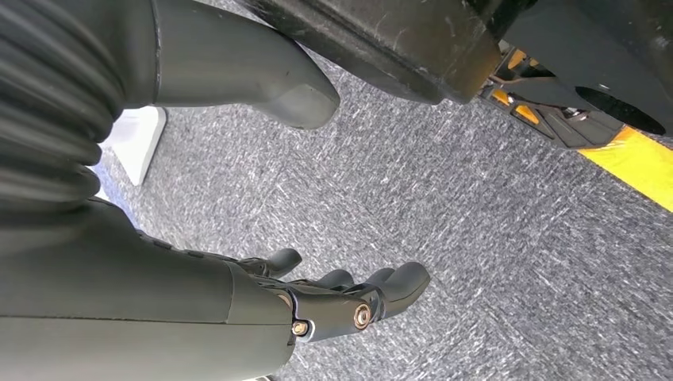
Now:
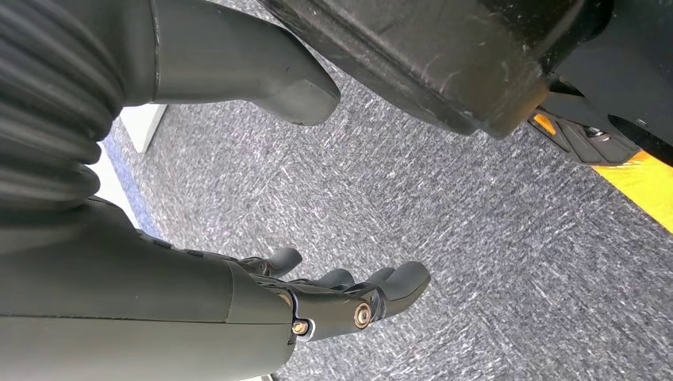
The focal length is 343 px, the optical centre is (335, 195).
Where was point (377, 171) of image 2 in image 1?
[370, 179]
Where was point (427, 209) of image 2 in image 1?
[423, 210]
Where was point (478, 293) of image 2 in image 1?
[482, 288]
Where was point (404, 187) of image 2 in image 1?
[398, 191]
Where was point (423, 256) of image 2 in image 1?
[424, 258]
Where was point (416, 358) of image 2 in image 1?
[429, 362]
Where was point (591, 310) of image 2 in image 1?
[596, 293]
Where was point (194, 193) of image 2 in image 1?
[193, 219]
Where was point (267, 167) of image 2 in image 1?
[262, 187]
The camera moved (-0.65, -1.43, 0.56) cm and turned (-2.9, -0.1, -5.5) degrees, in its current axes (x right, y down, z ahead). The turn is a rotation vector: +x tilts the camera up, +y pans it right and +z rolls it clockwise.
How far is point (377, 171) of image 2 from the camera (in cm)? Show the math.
Same point in image 1: (370, 179)
Lens distortion: small
Without the rotation = (370, 179) rotated by (2.9, 0.1, 5.5) degrees = (373, 165)
Parallax in y = 165 − 171 = -6 px, too small to triangulate
Depth ≈ 71.0 cm
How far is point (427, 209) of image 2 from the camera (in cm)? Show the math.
Same point in image 1: (423, 210)
Lens distortion: small
Without the rotation = (423, 210) rotated by (2.9, 0.1, 5.5) degrees = (422, 201)
Parallax in y = 201 − 209 = -8 px, too small to triangulate
Depth ≈ 63.7 cm
